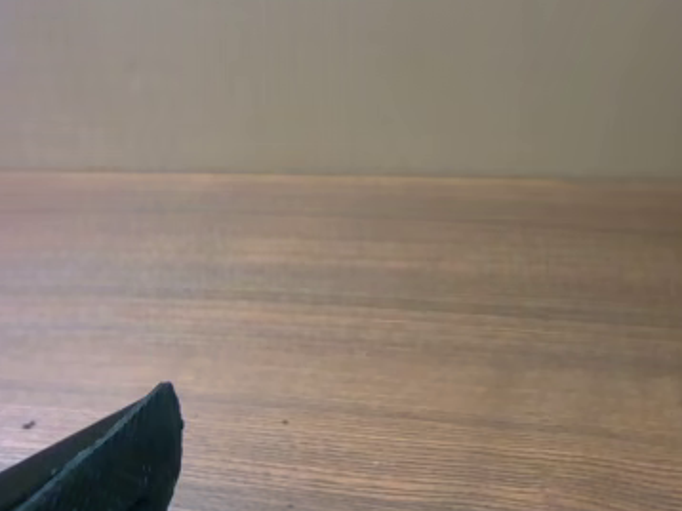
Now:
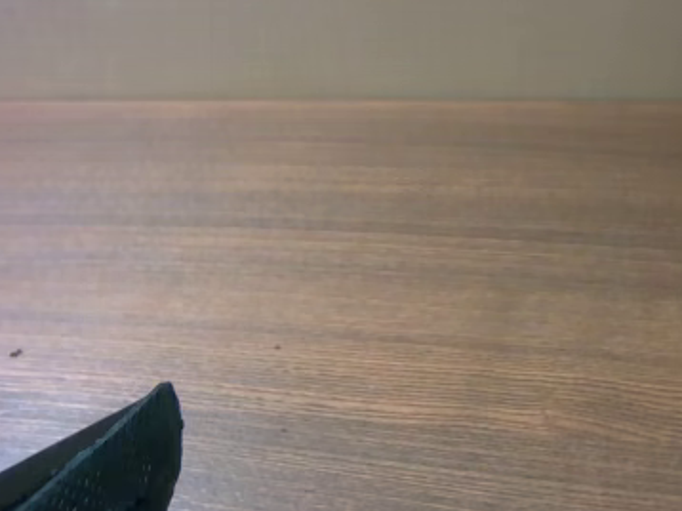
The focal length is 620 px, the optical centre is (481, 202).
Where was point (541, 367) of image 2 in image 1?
[541, 444]
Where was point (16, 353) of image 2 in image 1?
[29, 425]
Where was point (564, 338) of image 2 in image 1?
[563, 416]
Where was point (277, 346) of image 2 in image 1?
[284, 420]
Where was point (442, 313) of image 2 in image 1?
[445, 389]
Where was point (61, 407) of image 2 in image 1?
hidden
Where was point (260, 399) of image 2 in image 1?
[266, 474]
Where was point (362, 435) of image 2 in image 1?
out of view
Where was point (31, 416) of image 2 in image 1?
hidden
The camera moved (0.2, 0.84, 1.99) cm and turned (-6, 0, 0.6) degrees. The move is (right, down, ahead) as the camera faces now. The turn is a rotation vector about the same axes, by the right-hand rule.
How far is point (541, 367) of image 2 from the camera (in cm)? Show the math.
In image 1: (541, 444)
Lens distortion: small
Without the rotation = (541, 444) rotated by (6, 0, -0.6) degrees = (541, 371)
Parallax in y = 371 - 367 = 4 px, too small to triangulate
Depth ~ 31.4 cm
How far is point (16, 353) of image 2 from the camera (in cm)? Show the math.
In image 1: (29, 425)
Lens distortion: too large to triangulate
Depth ~ 33.7 cm
